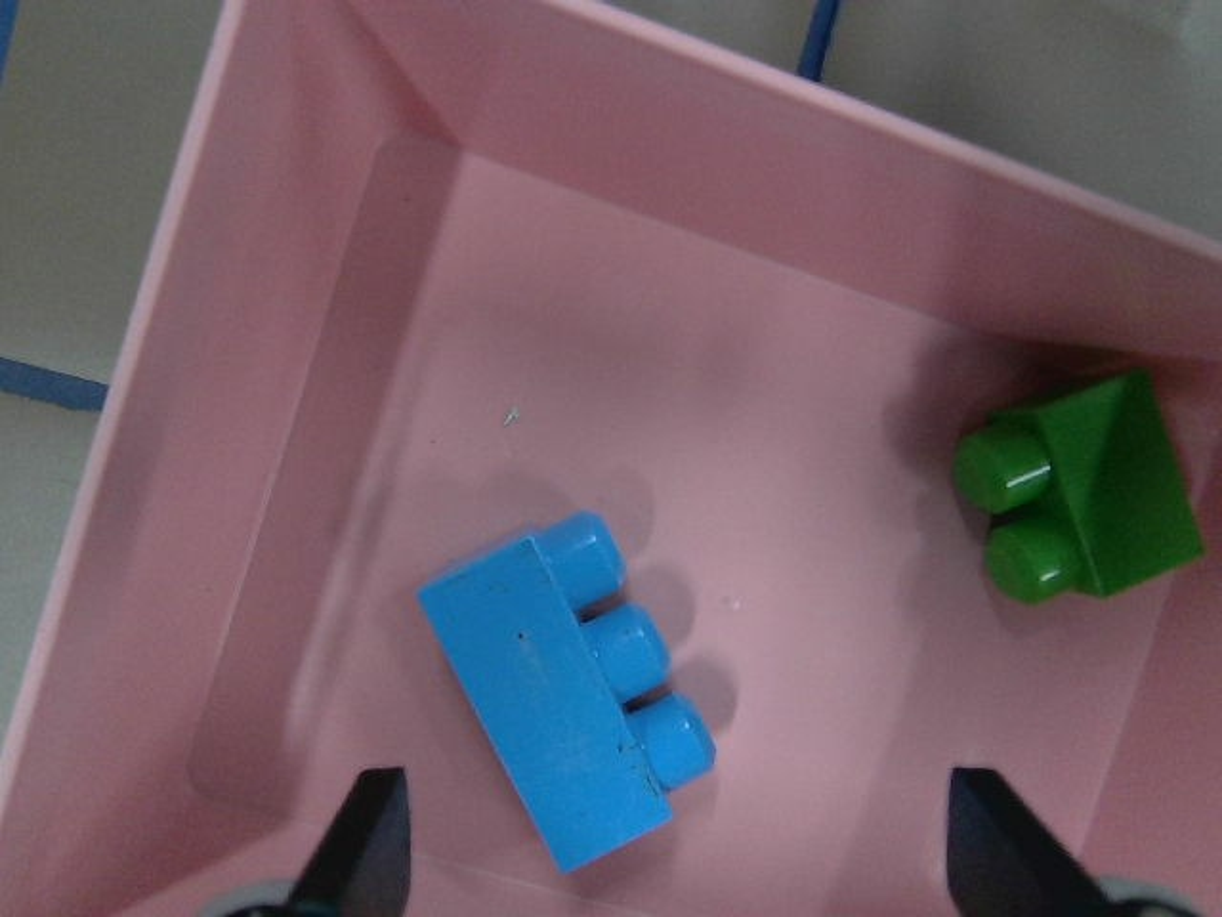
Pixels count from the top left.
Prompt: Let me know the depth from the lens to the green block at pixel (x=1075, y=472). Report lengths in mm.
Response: The depth is 271 millimetres.

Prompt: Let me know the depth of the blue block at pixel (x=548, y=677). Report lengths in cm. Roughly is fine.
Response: About 26 centimetres.

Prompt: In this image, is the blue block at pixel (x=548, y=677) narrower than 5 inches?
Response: Yes

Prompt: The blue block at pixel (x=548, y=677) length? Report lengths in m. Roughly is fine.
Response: I'd put the blue block at pixel (x=548, y=677) at 0.09 metres.

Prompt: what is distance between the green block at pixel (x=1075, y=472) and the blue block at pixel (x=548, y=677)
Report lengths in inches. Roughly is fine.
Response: It's about 7 inches.

